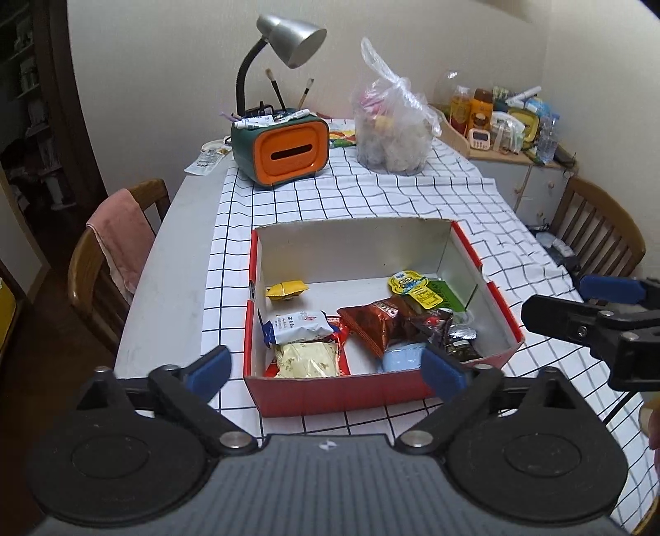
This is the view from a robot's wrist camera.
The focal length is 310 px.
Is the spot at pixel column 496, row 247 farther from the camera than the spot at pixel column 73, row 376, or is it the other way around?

The spot at pixel column 73, row 376

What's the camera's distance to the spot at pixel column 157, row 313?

Around 41.6 cm

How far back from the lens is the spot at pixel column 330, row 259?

Around 43.7 cm

